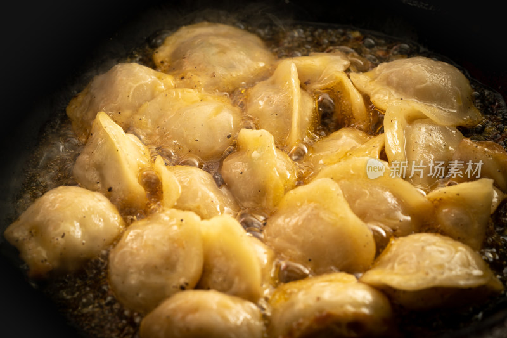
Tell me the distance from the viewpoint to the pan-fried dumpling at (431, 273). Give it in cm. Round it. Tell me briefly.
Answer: Along the camera's viewing axis, the pan-fried dumpling at (431, 273) is 32 cm out.
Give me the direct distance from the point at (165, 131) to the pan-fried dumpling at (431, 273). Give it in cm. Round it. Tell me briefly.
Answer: The 3D distance between the point at (165, 131) and the pan-fried dumpling at (431, 273) comes to 17 cm.
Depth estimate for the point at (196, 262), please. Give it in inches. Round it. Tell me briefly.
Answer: In this image, the depth of the point at (196, 262) is roughly 13 in.
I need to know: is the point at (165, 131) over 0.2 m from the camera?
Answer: yes
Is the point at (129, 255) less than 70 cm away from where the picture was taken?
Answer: yes
